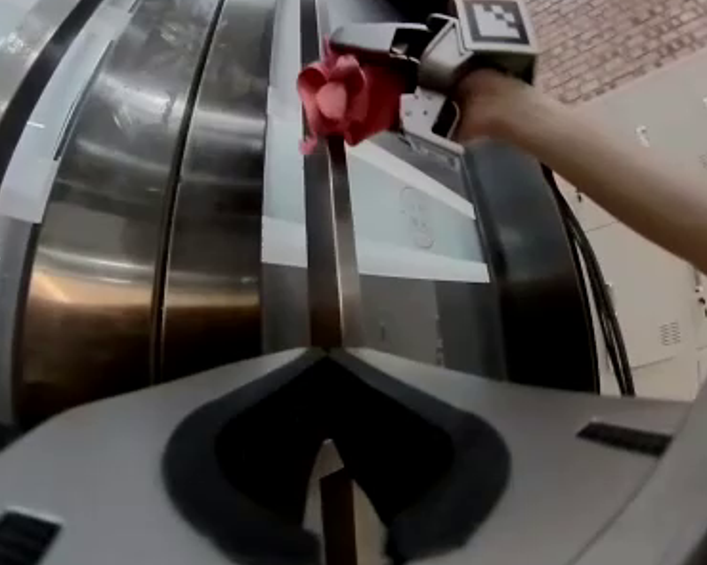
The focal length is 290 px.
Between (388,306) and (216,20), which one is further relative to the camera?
(388,306)

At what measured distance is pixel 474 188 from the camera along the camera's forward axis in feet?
2.73

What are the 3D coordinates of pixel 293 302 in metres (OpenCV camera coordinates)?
(-0.057, 0.020, 0.277)

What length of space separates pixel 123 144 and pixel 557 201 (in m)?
0.97

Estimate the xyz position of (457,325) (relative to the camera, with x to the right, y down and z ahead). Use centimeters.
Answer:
(20.7, 8.9, 58.2)

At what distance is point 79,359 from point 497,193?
0.98m

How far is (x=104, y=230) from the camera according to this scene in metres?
0.15

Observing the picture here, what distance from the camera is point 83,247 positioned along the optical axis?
13.9cm

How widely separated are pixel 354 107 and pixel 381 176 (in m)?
0.26

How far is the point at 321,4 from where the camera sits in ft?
0.91

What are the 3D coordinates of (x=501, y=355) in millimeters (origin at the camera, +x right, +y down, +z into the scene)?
(399, 208, 772)

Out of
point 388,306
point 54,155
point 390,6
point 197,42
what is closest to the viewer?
point 54,155

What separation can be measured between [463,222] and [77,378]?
30.10 inches

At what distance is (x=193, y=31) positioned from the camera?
20.1cm

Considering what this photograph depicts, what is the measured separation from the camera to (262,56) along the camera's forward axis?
0.28 meters

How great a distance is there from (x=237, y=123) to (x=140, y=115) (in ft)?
0.33

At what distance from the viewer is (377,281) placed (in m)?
0.40

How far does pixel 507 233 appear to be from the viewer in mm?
818

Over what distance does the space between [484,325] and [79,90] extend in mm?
813

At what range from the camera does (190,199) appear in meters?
0.20

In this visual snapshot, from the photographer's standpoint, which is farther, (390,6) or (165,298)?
(390,6)

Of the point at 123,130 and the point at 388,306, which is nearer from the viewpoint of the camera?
the point at 123,130

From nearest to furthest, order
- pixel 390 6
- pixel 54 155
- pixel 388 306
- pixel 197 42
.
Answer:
pixel 54 155
pixel 197 42
pixel 388 306
pixel 390 6
